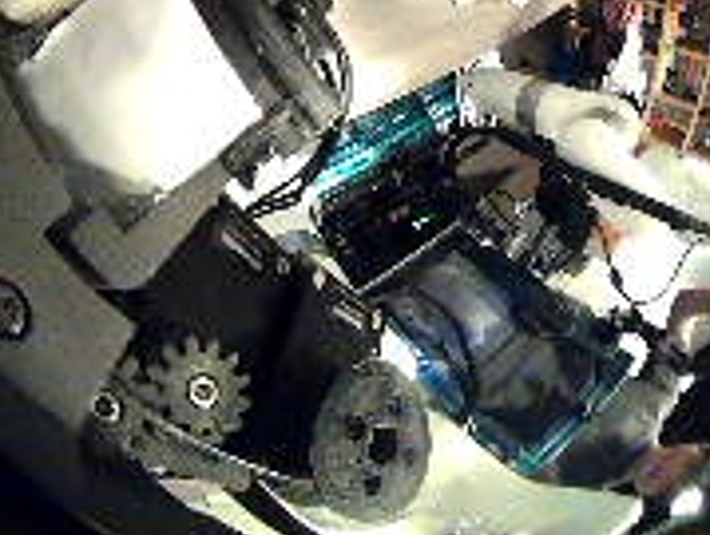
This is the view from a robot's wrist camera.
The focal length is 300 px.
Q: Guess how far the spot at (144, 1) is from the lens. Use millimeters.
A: 148
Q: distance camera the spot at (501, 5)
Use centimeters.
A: 29.0
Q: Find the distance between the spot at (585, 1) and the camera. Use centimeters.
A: 123.8
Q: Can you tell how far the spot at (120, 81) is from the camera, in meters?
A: 0.192
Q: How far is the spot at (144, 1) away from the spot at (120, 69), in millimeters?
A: 62
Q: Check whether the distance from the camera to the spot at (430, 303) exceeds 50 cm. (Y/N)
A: Y
